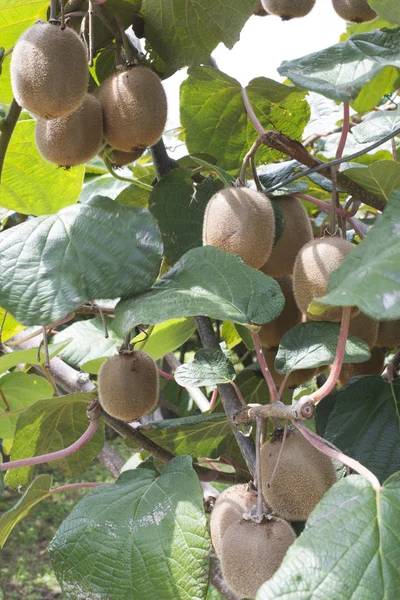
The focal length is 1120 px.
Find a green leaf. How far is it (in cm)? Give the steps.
Pixel: (206, 292)
Edge pixels: (118, 304), (278, 286)
Span in the image = sqrt((278 - 118)^2 + (304 - 286)^2) = 161 px
Real span: about 11.2 cm
Distance from the camera = focal length * real span / span in the image = 1120 * 11.2 / 161 = 77.9 cm
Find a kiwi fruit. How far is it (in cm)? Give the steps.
Pixel: (49, 71)
Edge pixels: (46, 23), (52, 118)
Span in the image = sqrt((52 - 46)^2 + (118 - 23)^2) = 95 px
Real span: about 7.0 cm
Distance from the camera = focal length * real span / span in the image = 1120 * 7.0 / 95 = 82.5 cm
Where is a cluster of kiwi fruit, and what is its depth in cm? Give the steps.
Pixel: (280, 501)
Edge pixels: (226, 581), (308, 443)
Span in the image = sqrt((308 - 226)^2 + (581 - 443)^2) = 161 px
Real span: about 10.8 cm
Distance from the camera = focal length * real span / span in the image = 1120 * 10.8 / 161 = 75.1 cm
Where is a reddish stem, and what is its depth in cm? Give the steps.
Pixel: (337, 358)
Edge pixels: (317, 403), (350, 306)
Span in the image = sqrt((350 - 317)^2 + (403 - 306)^2) = 102 px
Real span: about 6.5 cm
Distance from the camera = focal length * real span / span in the image = 1120 * 6.5 / 102 = 71.4 cm
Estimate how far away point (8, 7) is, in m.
0.963
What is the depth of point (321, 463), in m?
0.757
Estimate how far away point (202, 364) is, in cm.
84.4
